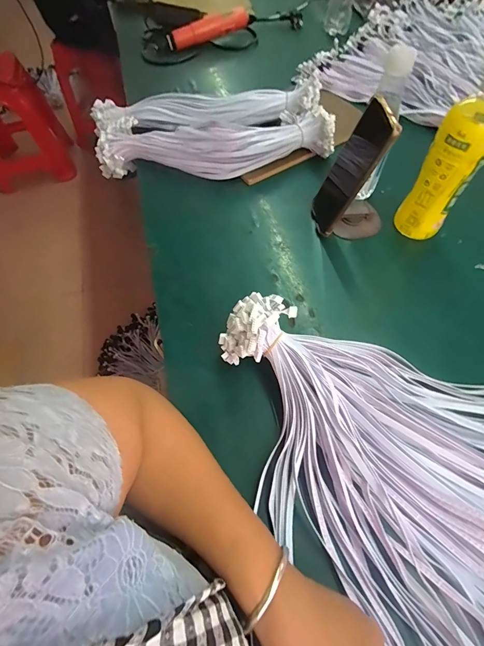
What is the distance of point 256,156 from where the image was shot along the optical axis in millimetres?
542

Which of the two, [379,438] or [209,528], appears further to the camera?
[379,438]

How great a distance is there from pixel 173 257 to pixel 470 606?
1.625ft

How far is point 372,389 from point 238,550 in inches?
8.48

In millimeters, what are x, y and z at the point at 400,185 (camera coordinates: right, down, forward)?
(262, -227, 539)

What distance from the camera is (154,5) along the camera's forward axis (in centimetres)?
80.4

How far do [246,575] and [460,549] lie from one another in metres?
0.207

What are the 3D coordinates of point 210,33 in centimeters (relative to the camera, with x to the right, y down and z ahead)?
(-7.5, -69.6, 78.7)

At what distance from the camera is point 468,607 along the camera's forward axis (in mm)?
276

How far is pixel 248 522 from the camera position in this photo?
0.251 metres

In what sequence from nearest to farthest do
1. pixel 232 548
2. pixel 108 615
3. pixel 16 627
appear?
pixel 16 627, pixel 108 615, pixel 232 548

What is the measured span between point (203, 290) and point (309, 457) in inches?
10.08

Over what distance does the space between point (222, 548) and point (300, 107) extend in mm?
664

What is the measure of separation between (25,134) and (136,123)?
1.901m

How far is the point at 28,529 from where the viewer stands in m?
0.134

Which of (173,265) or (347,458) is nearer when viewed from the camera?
(347,458)

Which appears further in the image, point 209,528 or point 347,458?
point 347,458

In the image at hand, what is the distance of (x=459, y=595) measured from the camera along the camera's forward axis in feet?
0.915

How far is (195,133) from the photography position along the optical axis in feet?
1.857

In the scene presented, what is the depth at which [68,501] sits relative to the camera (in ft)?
0.509

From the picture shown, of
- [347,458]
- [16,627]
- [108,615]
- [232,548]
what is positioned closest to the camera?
[16,627]

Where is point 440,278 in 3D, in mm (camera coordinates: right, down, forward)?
(280, -63, 462)

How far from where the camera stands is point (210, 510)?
254 mm
